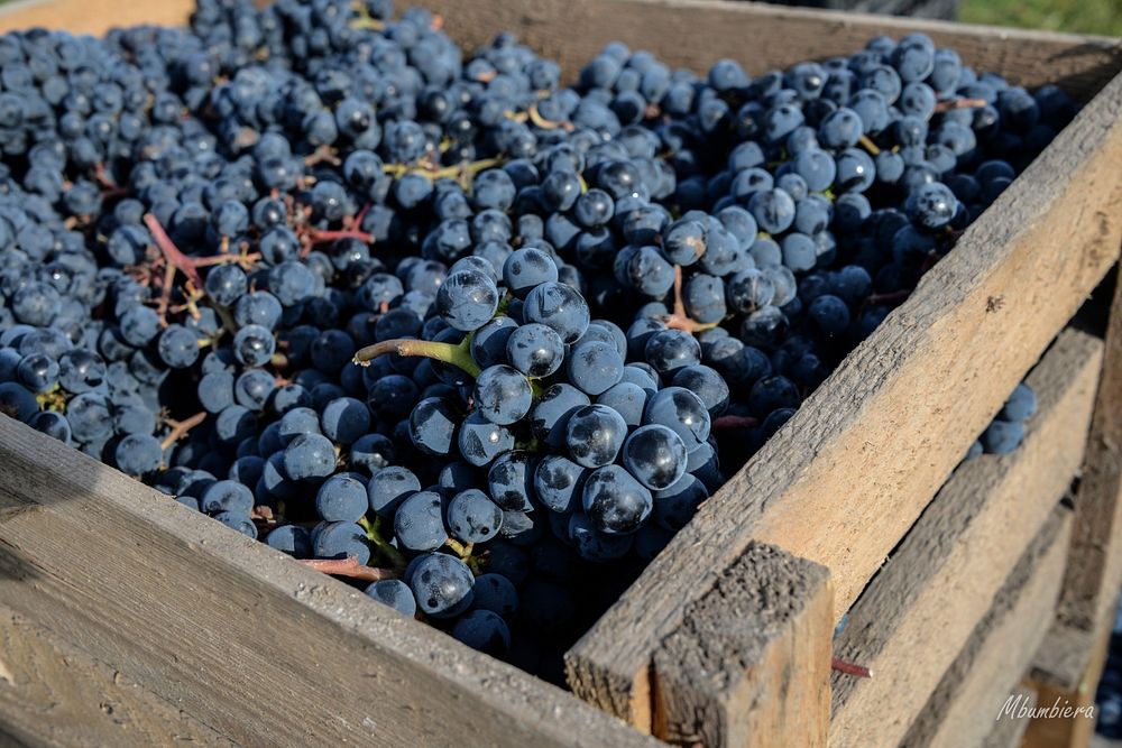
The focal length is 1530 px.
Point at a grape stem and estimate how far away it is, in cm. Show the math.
Pixel: (423, 351)
Edges: (359, 349), (470, 356)
Size in pixels = √((470 - 359)² + (356 - 349)²) = 111 px
Physical size ≈ 2.4 cm
Distance = focal length × physical size / size in pixels = 1530 × 2.4 / 111 = 33.1 cm
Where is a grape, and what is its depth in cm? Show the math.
Pixel: (615, 501)
Edges: (590, 474), (640, 526)
Size in pixels = √((640 - 590)² + (526 - 474)²) = 72 px
Physical size ≈ 1.4 cm
Distance = focal length × physical size / size in pixels = 1530 × 1.4 / 72 = 29.8 cm
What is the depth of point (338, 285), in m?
0.443
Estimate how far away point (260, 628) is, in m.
0.296
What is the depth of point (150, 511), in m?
0.304
